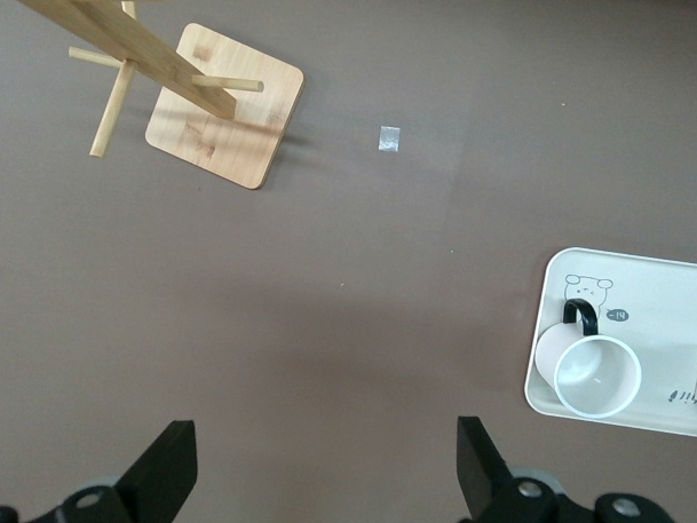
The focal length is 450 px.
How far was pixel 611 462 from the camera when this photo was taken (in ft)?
1.872

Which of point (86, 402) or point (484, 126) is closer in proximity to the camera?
point (484, 126)

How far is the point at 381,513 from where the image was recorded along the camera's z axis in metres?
0.598

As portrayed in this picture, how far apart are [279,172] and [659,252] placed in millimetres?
486

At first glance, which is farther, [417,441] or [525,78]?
[417,441]

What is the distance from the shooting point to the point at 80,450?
619mm

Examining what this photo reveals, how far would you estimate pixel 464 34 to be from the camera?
1.744 ft

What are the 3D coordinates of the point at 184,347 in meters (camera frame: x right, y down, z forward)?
(-0.218, 0.114, 0.594)

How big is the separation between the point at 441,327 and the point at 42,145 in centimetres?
56.8

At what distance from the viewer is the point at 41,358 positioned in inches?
23.96

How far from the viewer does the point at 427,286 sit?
22.22 inches

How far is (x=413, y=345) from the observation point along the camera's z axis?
573 millimetres

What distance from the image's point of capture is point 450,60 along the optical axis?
53.5 cm

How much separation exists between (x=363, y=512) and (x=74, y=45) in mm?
717

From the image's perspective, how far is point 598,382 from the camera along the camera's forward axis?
21.19 inches

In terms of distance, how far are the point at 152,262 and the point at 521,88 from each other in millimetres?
516

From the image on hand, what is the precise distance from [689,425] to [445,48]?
0.570 m

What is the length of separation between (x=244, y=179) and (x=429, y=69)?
26.6 cm

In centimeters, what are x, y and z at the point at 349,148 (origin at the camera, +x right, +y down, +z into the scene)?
(0.2, -14.1, 55.4)

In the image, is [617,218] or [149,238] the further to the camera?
[149,238]

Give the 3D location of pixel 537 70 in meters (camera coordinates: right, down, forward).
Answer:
(0.229, -0.232, 0.530)
